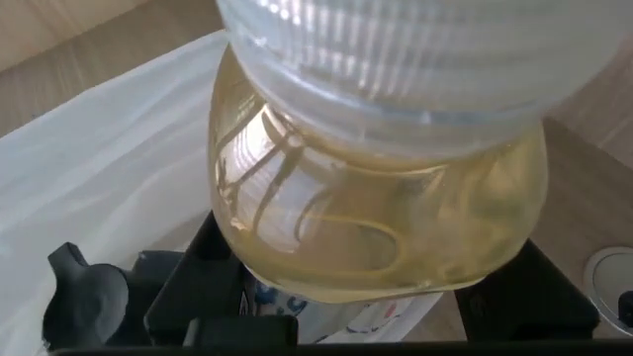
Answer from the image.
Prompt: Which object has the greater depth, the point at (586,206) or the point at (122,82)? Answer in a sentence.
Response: Checking the point at (586,206) against the point at (122,82), the farther from the camera turns out to be the point at (586,206).

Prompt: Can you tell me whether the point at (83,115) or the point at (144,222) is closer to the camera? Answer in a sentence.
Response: Between the point at (83,115) and the point at (144,222), the one more in the foreground is the point at (83,115).

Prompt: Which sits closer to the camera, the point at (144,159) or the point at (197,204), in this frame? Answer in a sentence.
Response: The nearer to the camera, of the point at (144,159) and the point at (197,204), is the point at (144,159).

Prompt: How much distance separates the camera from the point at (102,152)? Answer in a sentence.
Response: The distance from the camera to the point at (102,152) is 16.6 cm.

